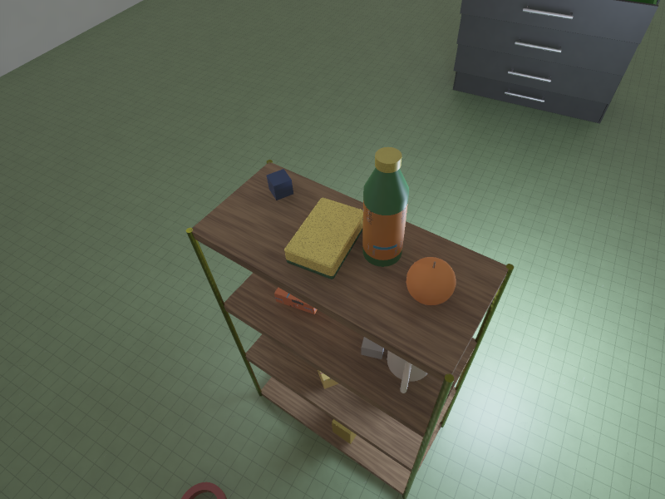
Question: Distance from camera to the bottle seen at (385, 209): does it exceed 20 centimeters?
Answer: yes

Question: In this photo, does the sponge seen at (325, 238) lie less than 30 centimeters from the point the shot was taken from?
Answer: no

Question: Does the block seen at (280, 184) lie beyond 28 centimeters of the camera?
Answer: yes

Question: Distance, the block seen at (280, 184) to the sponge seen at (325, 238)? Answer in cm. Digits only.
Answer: 13.3

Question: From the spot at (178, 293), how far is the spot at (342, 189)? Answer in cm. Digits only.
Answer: 68.8

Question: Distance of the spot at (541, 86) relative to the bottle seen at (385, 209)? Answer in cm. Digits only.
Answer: 158.1

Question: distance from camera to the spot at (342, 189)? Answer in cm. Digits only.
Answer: 165.6

